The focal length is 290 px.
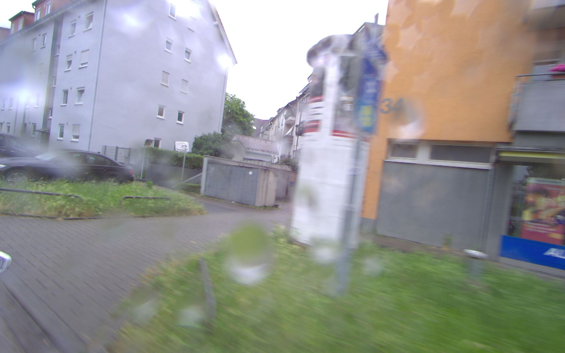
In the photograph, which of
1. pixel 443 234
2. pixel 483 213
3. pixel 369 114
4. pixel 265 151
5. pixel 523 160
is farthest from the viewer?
pixel 265 151

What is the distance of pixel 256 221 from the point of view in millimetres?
8770

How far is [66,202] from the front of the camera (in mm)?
6372

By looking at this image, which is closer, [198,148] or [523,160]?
[523,160]

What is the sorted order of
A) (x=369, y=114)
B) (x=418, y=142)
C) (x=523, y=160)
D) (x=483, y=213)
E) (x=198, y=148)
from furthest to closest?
(x=198, y=148) > (x=418, y=142) > (x=483, y=213) > (x=523, y=160) > (x=369, y=114)

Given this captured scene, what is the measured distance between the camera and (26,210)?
6106 mm

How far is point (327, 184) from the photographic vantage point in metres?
5.42

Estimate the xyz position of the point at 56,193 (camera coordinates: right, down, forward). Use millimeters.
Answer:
(-5061, 201, 6452)

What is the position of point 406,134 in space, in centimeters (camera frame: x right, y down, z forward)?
(388, -151, 915)

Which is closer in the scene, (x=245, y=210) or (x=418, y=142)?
(x=418, y=142)

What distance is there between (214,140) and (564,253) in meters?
22.6

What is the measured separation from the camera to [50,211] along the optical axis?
6133 millimetres

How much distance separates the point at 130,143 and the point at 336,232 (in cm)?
2229

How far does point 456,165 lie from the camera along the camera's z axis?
8.38 metres

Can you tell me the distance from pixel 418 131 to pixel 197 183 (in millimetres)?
11690

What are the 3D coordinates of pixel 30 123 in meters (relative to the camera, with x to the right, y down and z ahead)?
(-24.59, -5.66, 28.20)

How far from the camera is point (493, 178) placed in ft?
25.5

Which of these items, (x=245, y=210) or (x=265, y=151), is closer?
(x=245, y=210)

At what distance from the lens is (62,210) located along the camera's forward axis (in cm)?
638

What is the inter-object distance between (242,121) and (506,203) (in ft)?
155

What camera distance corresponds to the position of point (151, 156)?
709 inches

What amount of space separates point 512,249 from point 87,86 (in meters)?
26.3

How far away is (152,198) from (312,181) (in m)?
5.08
